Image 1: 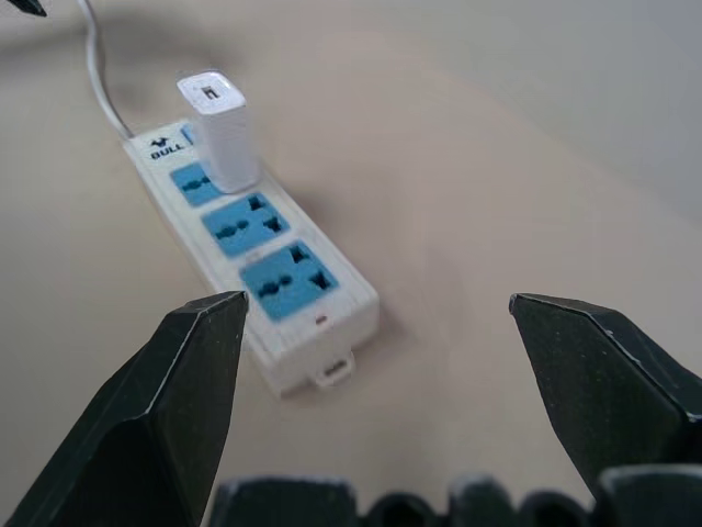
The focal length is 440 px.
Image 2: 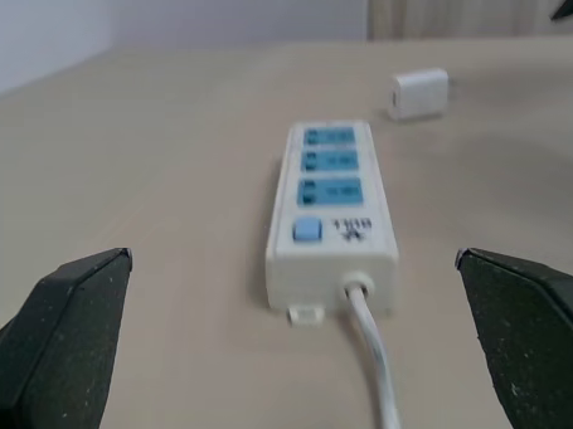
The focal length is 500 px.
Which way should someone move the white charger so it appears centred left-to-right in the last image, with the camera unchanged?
left

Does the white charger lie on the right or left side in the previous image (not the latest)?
left

